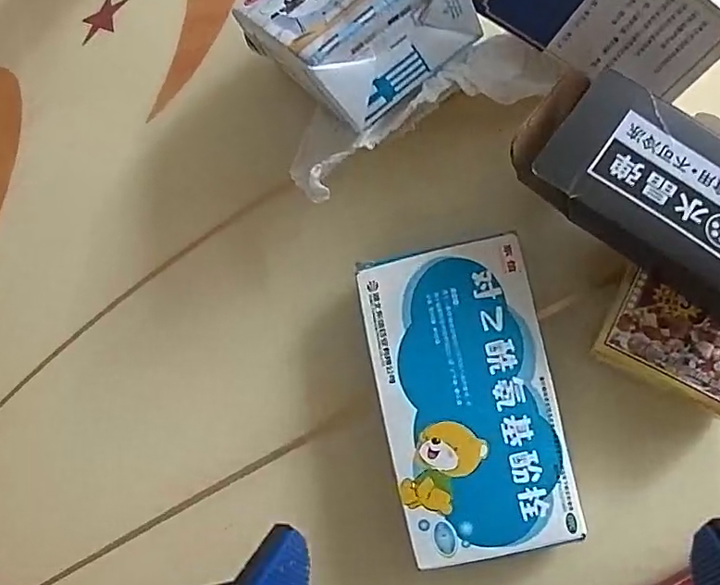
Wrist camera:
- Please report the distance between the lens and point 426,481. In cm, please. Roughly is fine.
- Approx. 18 centimeters.
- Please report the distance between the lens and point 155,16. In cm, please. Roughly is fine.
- Approx. 29 centimeters.
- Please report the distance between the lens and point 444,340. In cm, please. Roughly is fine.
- Approx. 19 centimeters.
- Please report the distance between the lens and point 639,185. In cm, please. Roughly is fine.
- Approx. 16 centimeters.
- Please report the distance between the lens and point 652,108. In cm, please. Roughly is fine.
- Approx. 16 centimeters.
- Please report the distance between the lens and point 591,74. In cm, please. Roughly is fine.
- Approx. 19 centimeters.
